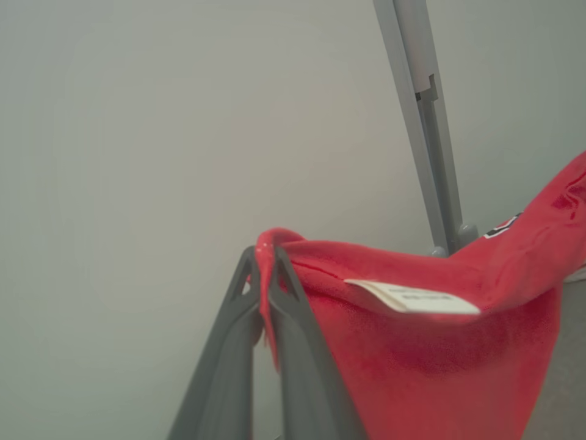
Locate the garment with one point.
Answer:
[428, 366]

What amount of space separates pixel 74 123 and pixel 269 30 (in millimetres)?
210

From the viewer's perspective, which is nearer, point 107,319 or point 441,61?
point 107,319

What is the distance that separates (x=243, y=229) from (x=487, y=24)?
44.2 centimetres

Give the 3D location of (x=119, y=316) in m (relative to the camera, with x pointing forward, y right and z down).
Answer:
(0.313, -0.192, 0.107)

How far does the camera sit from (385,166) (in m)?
0.43

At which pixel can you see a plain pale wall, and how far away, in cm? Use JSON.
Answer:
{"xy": [63, 153], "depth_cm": 25.7}

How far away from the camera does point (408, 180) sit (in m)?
0.45

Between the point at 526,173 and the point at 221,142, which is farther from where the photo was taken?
the point at 526,173

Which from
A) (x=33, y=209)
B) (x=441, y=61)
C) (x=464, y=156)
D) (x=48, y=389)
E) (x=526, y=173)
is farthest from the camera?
(x=526, y=173)

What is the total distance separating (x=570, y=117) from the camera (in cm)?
58.2

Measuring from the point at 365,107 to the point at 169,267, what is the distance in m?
0.30

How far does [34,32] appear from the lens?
228 millimetres

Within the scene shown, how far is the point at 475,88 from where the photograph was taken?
45.9 cm

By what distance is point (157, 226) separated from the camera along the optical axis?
30.9 cm

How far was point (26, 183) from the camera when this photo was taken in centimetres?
24.9

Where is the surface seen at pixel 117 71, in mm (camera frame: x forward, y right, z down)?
(262, -158, -135)

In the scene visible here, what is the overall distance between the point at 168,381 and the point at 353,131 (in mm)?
392

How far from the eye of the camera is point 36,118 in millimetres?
242
